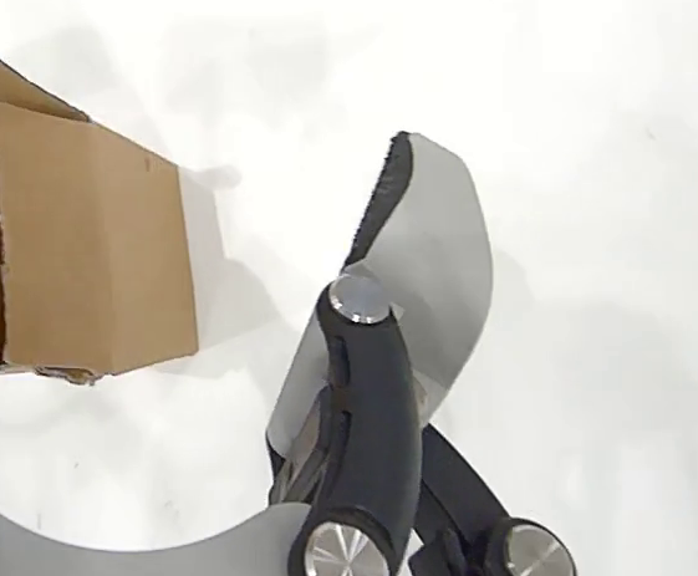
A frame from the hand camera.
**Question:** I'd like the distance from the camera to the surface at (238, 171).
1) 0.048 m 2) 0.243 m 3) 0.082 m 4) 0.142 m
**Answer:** 2)

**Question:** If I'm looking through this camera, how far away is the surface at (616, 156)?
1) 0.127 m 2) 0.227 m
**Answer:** 2)

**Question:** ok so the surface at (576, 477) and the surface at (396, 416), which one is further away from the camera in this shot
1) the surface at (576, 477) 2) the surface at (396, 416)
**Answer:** 1)

